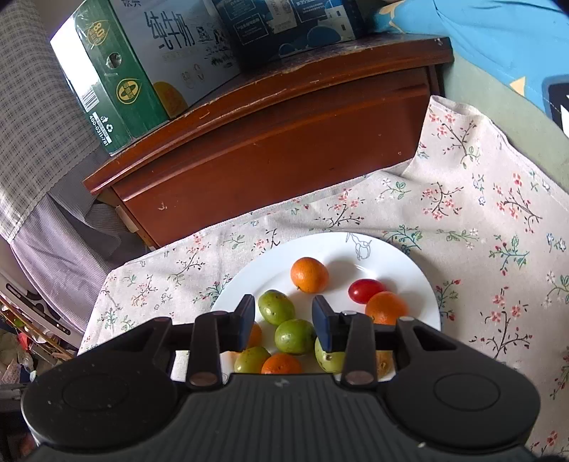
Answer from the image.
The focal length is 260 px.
Of the surface at (223, 226) and the surface at (385, 228), the one with the larger depth is the surface at (223, 226).
Between the surface at (357, 92) and the surface at (91, 207), the one closer to the camera is the surface at (357, 92).
Comparing how far the surface at (118, 313) and the surface at (189, 50) are from the camera, the farther is the surface at (118, 313).
The camera sees the surface at (453, 325) at a depth of 16.4 cm.
